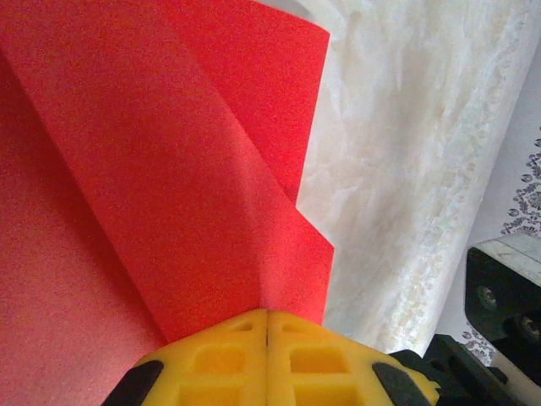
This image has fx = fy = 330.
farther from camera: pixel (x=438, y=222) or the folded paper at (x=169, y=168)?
pixel (x=438, y=222)
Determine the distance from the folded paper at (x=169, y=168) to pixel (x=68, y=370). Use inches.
~1.8 in
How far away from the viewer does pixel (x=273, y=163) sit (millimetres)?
~94 mm
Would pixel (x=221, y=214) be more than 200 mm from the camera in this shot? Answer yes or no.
no
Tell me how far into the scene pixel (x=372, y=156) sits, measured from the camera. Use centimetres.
~15.1 cm
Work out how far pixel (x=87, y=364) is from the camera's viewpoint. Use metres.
~0.071 m
